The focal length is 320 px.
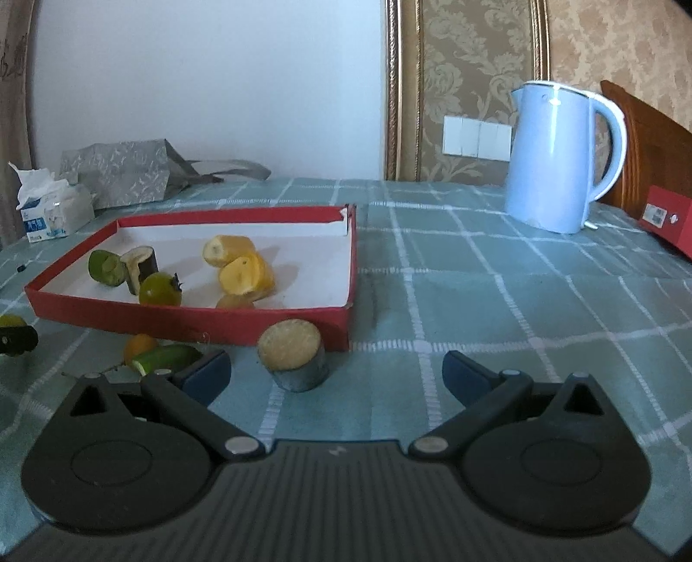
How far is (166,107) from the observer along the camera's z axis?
0.72 m

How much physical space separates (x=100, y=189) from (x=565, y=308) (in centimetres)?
75.5

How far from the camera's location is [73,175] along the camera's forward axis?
0.47 meters

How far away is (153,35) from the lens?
2.013ft

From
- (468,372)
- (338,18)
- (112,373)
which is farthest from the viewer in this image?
(338,18)

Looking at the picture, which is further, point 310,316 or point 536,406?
point 310,316

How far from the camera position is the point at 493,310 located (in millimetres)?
248

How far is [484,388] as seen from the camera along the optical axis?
93 millimetres

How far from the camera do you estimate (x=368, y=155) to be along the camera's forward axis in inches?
30.62

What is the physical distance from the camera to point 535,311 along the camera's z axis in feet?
0.80

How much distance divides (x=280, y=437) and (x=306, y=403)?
2.7 centimetres

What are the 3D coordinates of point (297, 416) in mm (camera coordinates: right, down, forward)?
(-21, 78, 164)

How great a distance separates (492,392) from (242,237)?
26.6 centimetres

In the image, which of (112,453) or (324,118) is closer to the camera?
(112,453)

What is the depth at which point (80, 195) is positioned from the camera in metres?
0.45

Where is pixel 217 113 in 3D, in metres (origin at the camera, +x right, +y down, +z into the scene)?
(-0.310, -0.425, 0.735)

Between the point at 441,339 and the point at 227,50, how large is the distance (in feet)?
2.75

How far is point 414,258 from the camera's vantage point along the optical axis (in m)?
0.33

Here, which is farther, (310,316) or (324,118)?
(324,118)

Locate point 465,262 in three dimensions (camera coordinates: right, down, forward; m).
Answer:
(0.138, -0.013, 0.324)

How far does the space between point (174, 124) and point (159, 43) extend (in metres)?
0.26

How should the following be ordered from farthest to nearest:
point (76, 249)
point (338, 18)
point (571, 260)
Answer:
point (338, 18)
point (571, 260)
point (76, 249)

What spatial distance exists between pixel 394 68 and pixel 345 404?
67.5cm
